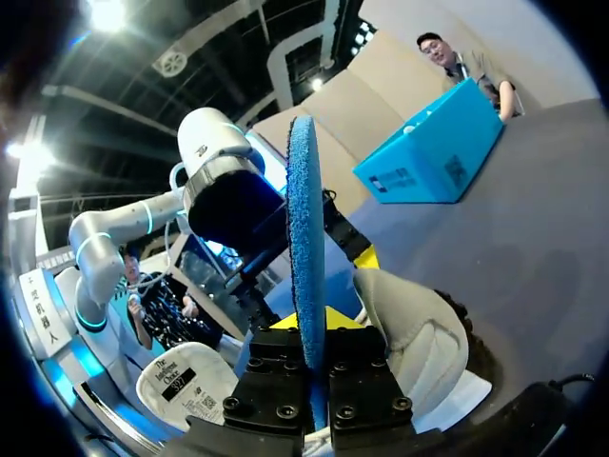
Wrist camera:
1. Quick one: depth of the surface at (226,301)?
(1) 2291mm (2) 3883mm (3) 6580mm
1
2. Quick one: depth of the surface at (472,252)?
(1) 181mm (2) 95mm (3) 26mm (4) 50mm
1
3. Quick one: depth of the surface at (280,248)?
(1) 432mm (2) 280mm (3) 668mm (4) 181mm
4
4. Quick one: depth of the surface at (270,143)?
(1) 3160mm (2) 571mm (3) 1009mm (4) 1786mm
4
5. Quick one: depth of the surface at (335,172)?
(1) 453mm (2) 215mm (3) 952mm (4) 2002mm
4
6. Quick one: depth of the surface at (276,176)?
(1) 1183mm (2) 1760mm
2
